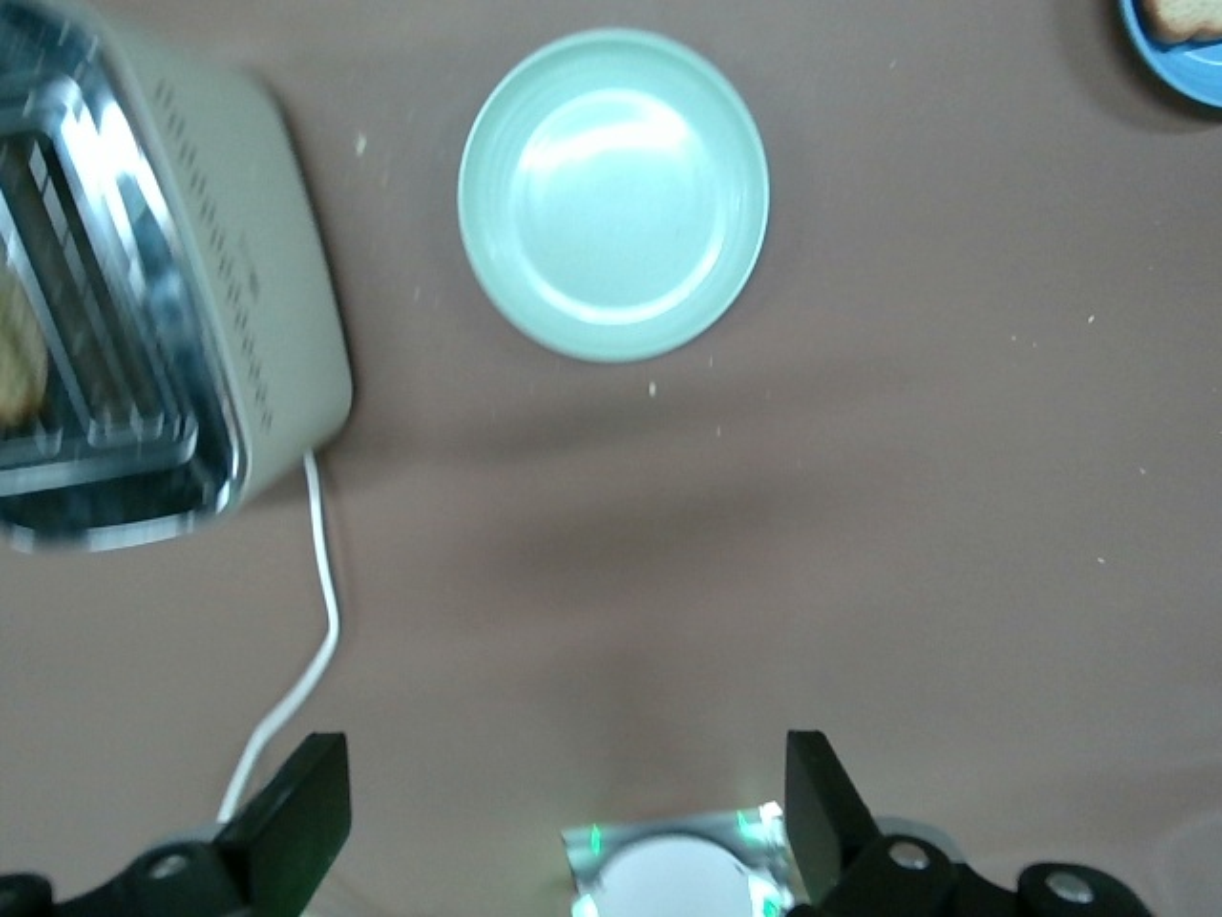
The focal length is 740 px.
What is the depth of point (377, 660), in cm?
60.6
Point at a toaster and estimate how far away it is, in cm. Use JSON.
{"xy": [172, 335], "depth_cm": 34.4}
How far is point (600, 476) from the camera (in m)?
0.56
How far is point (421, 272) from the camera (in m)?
0.51
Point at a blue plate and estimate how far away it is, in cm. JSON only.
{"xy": [1190, 67], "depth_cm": 46.6}
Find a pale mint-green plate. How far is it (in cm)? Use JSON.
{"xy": [613, 176], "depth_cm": 48.5}
